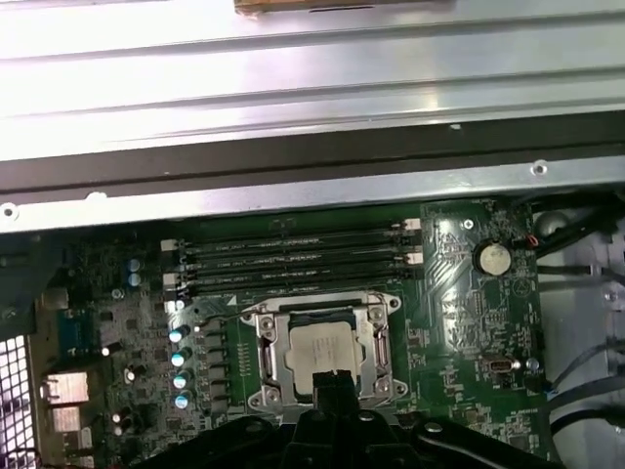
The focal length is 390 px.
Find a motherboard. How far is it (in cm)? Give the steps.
Location: (198, 324)
Endpoints: (58, 338), (540, 327)
Size in the image = sqrt((540 - 58)^2 + (338 - 327)^2) = 482 px
Physical size: about 30.5 cm
Distance = focal length * physical size / size in the image = 390 * 30.5 / 482 = 24.7 cm
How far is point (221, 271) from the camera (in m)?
0.25
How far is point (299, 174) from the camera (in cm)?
9.9
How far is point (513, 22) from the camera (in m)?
0.27
